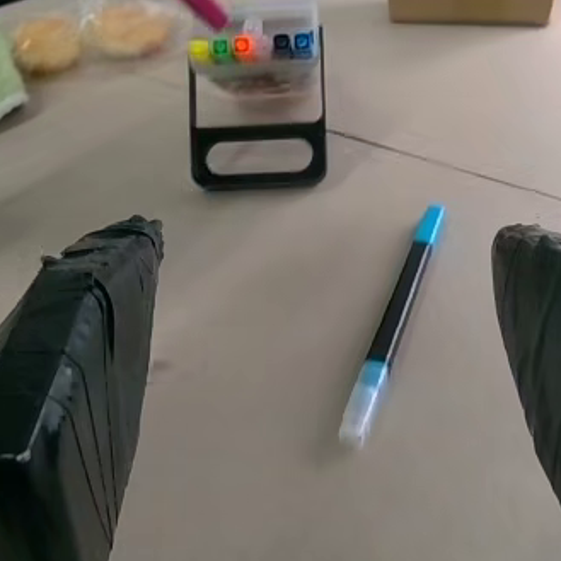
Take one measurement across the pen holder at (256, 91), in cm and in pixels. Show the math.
Real size: about 11.0 cm
Endpoints: (253, 4), (260, 188)
Size in pixels = sqrt((260 - 253)^2 + (188 - 4)^2) = 184 px
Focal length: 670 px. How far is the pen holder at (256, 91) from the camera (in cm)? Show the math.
Distance from the camera = focal length * real size / size in pixels = 670 * 11.0 / 184 = 40.1 cm
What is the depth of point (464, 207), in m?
0.36
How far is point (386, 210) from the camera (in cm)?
36.4
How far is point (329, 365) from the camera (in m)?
0.27
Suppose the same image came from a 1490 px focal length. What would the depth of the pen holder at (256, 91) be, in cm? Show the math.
Distance from the camera = focal length * real size / size in pixels = 1490 * 11.0 / 184 = 89.1 cm
